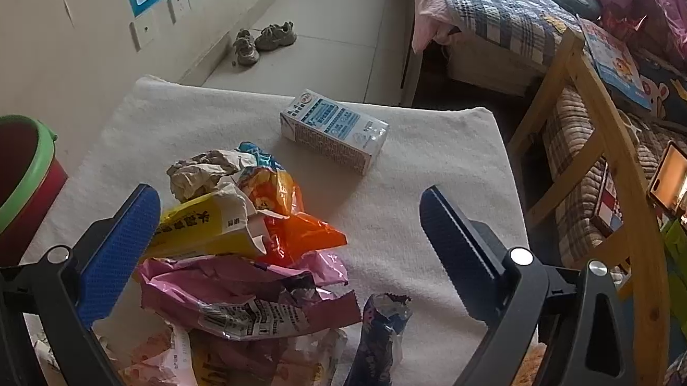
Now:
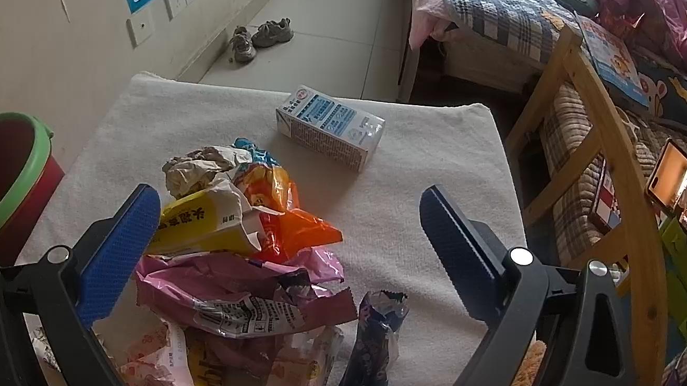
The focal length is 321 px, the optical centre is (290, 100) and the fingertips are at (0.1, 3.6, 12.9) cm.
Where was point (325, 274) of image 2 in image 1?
[329, 277]
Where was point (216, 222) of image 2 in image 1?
[221, 225]
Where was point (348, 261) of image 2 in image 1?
[352, 264]
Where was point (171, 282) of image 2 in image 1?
[176, 284]
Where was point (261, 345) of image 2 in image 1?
[265, 347]
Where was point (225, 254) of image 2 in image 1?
[230, 257]
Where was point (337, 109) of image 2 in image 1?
[341, 113]
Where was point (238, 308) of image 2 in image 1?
[243, 311]
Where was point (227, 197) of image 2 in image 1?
[232, 200]
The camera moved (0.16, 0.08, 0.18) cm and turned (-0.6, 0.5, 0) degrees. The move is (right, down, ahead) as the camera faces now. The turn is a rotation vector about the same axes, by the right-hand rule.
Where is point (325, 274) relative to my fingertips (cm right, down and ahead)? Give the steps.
Same point in image 1: (329, 277)
Lens distortion: too large to triangulate
Estimated depth: about 22.7 cm
Right of the camera: about 2.8 cm
Down from the camera: about 13.9 cm
From the fingertips = (right, down, depth) - fingertips = (2.8, 13.9, 22.7) - (0.1, 3.6, 12.9) = (2.7, 10.3, 9.8) cm
Between the fingers? no
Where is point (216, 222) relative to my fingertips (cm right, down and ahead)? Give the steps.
Same point in image 1: (221, 225)
Lens distortion: small
Corrected for the turn = (221, 225) rotated by (0.6, -0.5, 0) degrees = (218, 221)
Parallax in x = 218 - 216 = 2 px, too small to triangulate
Estimated depth: about 19.9 cm
Right of the camera: about -4.9 cm
Down from the camera: about 8.2 cm
From the fingertips = (right, down, depth) - fingertips = (-4.9, 8.2, 19.9) - (0.1, 3.6, 12.9) = (-5.0, 4.6, 7.0) cm
Between the fingers? no
